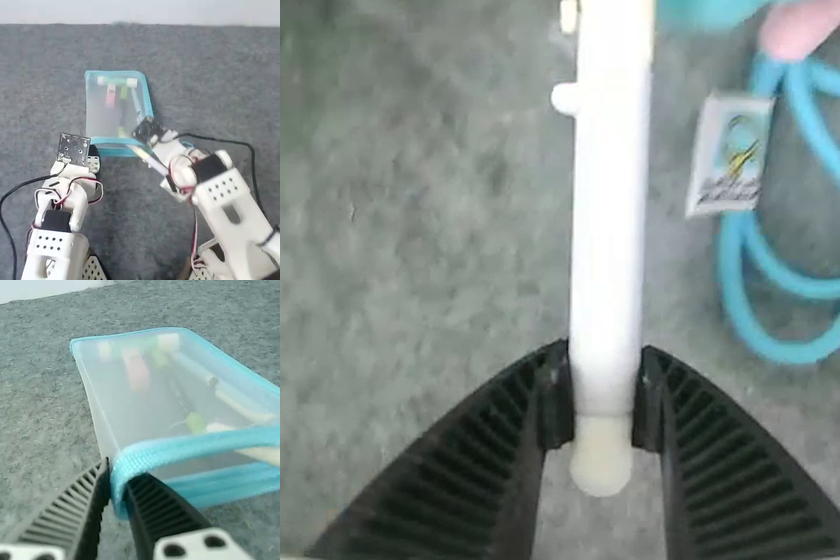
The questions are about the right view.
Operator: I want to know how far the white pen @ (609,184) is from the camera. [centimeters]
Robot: 12.0 centimeters.
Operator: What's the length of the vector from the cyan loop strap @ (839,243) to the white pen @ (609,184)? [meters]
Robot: 0.100 meters.
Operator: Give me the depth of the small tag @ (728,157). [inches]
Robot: 6.8 inches.
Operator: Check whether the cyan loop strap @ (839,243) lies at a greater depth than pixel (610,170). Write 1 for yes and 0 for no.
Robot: 1
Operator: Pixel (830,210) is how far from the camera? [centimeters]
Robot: 18.6 centimeters.
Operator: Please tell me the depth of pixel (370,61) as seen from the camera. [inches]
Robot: 7.0 inches.
